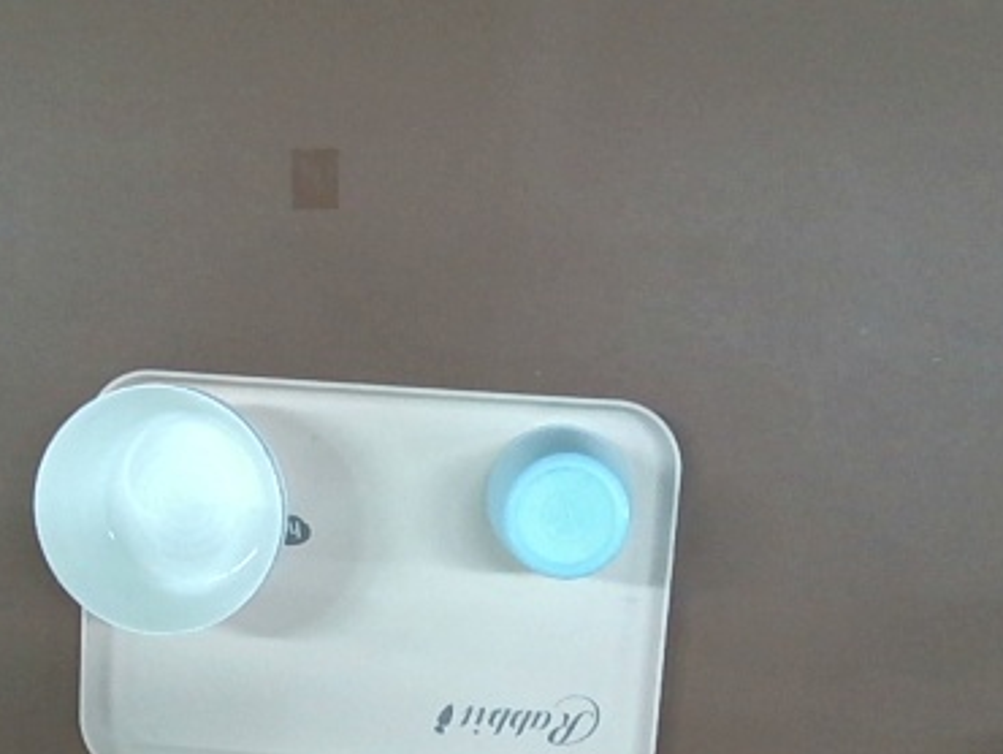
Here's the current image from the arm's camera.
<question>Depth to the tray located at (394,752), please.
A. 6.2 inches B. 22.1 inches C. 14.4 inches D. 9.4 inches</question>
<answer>B</answer>
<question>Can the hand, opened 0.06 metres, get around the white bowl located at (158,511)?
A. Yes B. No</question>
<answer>B</answer>
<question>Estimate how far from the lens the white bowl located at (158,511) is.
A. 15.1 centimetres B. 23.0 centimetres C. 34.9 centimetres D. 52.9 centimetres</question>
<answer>D</answer>
